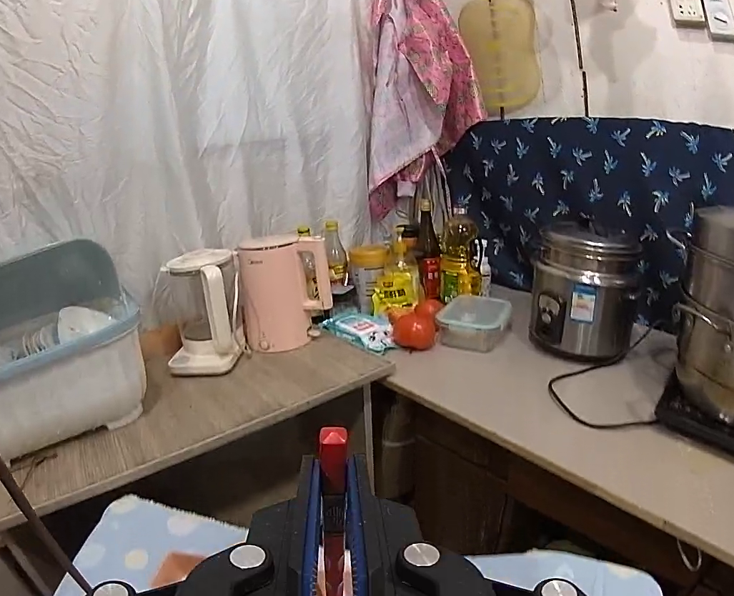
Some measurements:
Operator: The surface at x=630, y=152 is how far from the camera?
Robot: I'd estimate 90.1 cm.
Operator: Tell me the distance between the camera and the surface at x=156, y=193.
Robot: I'd say 86.4 cm.
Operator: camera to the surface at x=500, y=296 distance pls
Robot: That's 130.3 cm.
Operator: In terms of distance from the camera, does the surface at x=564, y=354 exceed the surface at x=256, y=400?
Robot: yes
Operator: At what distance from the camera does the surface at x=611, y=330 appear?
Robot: That's 82.5 cm.
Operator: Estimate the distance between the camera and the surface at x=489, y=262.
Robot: I'd estimate 139.7 cm.
